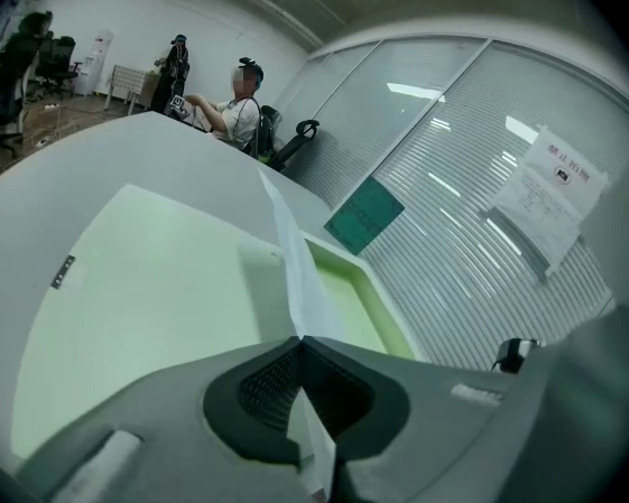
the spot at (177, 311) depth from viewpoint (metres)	0.134
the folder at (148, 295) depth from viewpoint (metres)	0.121
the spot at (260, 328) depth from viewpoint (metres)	0.185
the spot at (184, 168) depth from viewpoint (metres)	0.305
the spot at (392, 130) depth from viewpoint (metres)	0.813
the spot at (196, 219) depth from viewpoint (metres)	0.234
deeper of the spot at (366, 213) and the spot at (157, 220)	spot at (366, 213)
